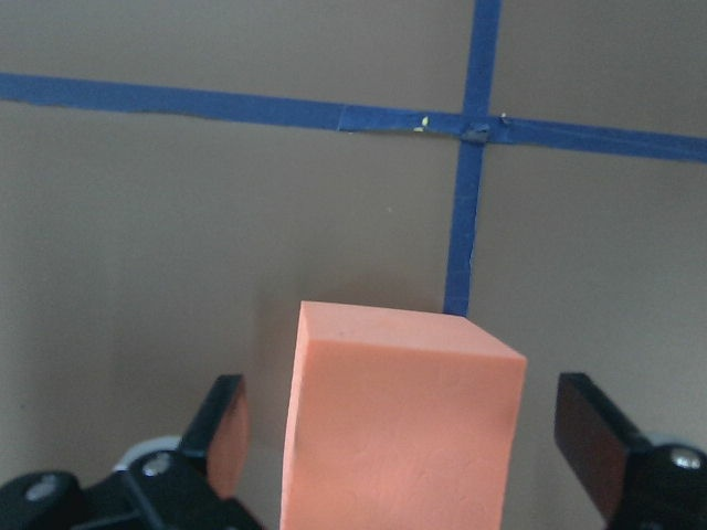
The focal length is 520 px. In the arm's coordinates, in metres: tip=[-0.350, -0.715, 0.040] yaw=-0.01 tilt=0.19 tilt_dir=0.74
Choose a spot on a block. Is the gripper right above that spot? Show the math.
Block: pixel (399, 425)
Spot straight below the gripper: (399, 388)
Offset right in the image ≈ -0.005 m
Offset up in the image ≈ -0.003 m
Image right, in the arm's axes = (cos(yaw), sin(yaw)) = (cos(-0.01), sin(-0.01)) = (1.000, -0.010)
Image up, in the arm's axes = (-sin(yaw), cos(yaw)) = (0.010, 1.000)
Move = offset right × image right + offset up × image up = -0.005 × (1.000, -0.010) + (-0.003) × (0.010, 1.000) = (-0.005, -0.003) m
New position = tip + move = (-0.350, -0.715) + (-0.005, -0.003) = (-0.355, -0.718) m
Distance to move = √((-0.005)² + (-0.003)²) = 0.006 m
Lined up (within 0.02 m)? 0.006 < 0.02, so yes
